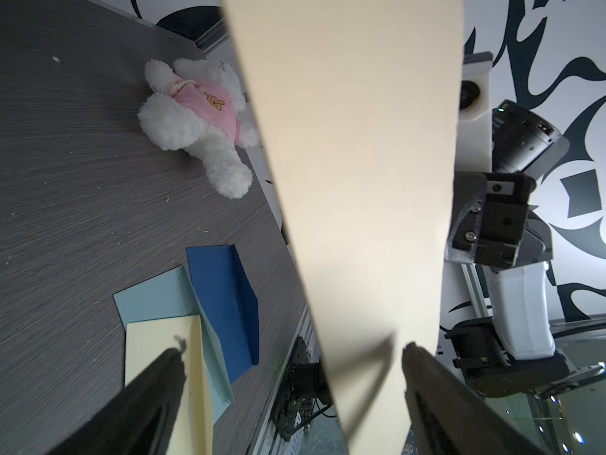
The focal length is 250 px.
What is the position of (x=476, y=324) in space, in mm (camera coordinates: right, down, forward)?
(291, 153, 452)

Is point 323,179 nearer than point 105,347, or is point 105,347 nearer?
point 323,179

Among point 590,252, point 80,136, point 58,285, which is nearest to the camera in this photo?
point 58,285

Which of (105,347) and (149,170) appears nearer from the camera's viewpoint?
(105,347)

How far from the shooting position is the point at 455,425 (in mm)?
72

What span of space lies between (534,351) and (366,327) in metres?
0.450

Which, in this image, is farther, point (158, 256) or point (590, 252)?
point (590, 252)

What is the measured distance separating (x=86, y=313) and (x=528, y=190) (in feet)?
1.385

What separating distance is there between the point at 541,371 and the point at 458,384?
45.6 cm

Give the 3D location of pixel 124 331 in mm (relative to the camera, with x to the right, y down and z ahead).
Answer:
(-214, 115, 295)

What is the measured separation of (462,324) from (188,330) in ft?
1.509

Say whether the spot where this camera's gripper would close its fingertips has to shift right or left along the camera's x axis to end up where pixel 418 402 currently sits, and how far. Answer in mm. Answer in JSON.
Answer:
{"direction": "right", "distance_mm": 44}

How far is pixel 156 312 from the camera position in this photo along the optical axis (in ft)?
1.104

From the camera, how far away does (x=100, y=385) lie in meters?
0.261

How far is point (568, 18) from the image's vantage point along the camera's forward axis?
1.708 feet

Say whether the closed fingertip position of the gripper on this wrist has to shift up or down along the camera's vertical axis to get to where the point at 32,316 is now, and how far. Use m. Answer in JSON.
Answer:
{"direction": "down", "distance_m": 0.030}

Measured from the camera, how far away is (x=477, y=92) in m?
0.177

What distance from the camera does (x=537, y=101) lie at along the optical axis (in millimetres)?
577

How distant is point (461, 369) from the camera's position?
43.6cm

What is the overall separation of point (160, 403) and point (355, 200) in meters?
0.084

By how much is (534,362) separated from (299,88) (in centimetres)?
52.7

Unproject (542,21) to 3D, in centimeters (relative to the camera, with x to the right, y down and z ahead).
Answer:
(48.7, -39.6, 53.1)

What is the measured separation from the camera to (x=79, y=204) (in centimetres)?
28.6

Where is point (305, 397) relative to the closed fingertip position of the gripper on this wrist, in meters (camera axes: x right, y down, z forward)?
(0.009, 0.291, 0.456)

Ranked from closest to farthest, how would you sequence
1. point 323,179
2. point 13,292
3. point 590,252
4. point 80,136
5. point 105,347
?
point 323,179, point 13,292, point 105,347, point 80,136, point 590,252

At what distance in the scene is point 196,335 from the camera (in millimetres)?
376

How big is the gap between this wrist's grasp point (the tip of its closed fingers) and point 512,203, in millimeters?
200
